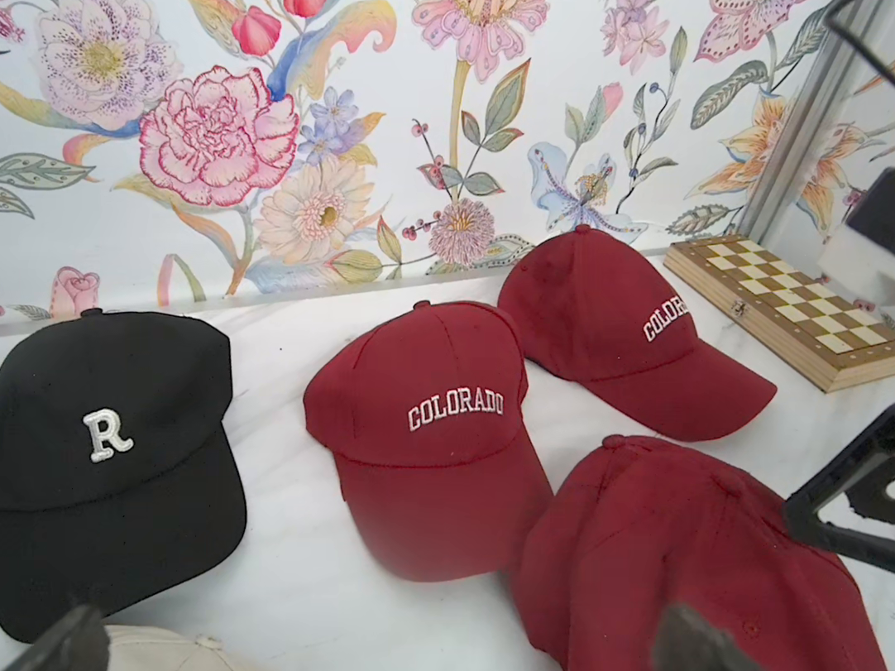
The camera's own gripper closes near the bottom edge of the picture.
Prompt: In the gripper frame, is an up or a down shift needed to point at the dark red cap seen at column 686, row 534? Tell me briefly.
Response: The gripper should go down.

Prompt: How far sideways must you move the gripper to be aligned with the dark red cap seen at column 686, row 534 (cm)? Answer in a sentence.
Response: The lateral shift required before the jaws line up with the dark red cap seen at column 686, row 534 is 16 cm to the right.

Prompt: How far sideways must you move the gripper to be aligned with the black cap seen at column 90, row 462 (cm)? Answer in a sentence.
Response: The lateral shift required before the jaws line up with the black cap seen at column 90, row 462 is 20 cm to the left.

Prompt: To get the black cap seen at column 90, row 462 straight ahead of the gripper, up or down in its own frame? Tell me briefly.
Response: You'd move down.

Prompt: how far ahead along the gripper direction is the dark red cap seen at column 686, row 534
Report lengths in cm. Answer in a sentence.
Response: For the fingertips to be even with the dark red cap seen at column 686, row 534, the arm must advance 15 cm.

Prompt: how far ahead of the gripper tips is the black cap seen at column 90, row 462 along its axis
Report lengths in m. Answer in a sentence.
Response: In the gripper's forward direction, the gap from the tips to the black cap seen at column 90, row 462 measures 0.23 m.

